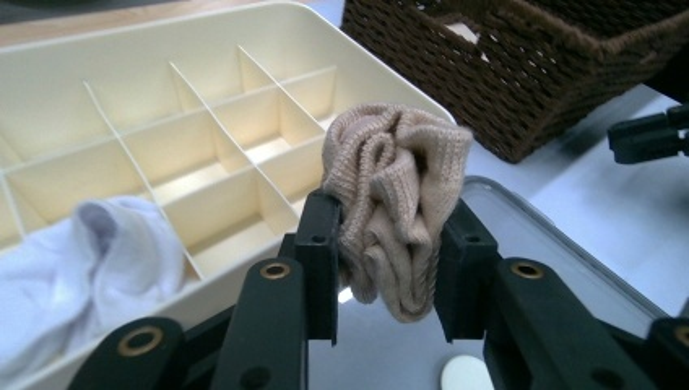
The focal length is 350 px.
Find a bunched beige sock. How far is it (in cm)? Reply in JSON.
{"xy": [395, 203], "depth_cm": 8.4}
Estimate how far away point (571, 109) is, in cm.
31.5
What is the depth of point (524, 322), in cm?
5.7
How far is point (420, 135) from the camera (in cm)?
8.5
